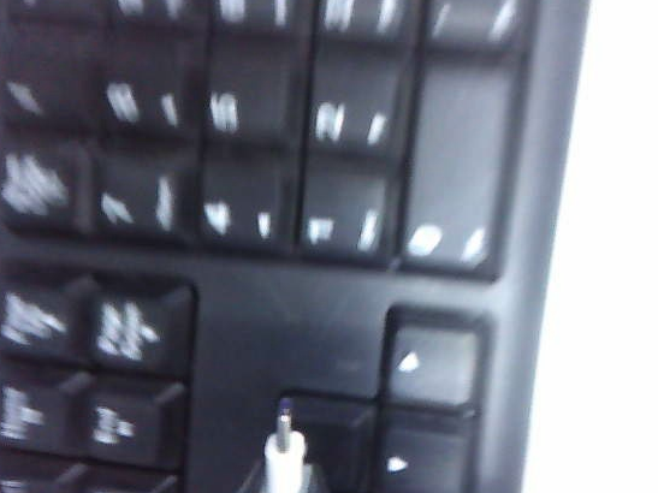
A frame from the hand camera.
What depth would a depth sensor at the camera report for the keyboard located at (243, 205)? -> Depth: 9.7 cm.
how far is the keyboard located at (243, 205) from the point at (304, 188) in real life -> roughly 1.1 cm
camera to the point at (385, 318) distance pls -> I'd estimate 9.9 cm.
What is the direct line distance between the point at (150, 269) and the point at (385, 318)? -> The distance is about 4.5 cm.
